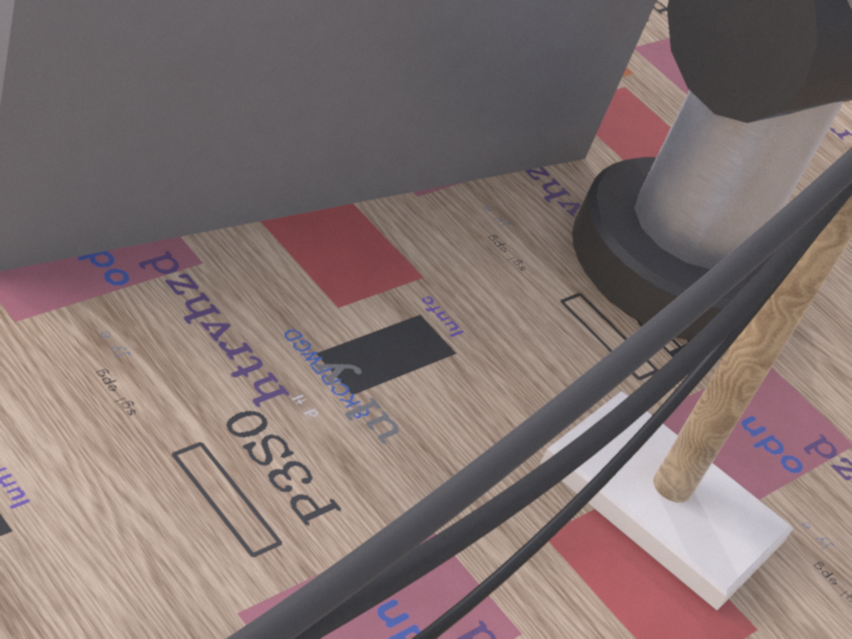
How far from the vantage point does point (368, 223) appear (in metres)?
0.91

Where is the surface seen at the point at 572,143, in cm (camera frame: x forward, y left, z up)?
(99.6, -9.0, 10.9)

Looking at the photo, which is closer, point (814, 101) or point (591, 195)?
point (814, 101)

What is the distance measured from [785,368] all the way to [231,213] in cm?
32.7

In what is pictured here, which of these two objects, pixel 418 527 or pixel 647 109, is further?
pixel 647 109

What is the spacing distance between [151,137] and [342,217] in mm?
148

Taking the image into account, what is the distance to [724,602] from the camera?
77.6 cm

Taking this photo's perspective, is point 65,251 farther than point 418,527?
Yes

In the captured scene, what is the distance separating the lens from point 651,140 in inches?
41.48

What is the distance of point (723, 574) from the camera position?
772 mm

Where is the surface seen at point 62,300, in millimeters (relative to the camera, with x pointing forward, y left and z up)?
(797, 180, 9)

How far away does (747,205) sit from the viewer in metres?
0.88

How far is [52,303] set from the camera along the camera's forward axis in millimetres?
794

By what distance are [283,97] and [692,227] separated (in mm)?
241

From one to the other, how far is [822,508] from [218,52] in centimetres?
39.1

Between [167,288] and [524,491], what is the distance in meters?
0.32

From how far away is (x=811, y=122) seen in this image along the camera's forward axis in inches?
33.29

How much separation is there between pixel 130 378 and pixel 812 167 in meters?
0.53

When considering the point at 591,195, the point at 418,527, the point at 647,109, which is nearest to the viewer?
the point at 418,527

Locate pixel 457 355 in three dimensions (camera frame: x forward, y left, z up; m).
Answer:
(0.851, -0.017, -0.019)

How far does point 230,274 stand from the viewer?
0.85 m

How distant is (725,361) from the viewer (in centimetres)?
74.5

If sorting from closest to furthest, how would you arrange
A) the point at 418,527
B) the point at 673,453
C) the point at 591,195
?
1. the point at 418,527
2. the point at 673,453
3. the point at 591,195
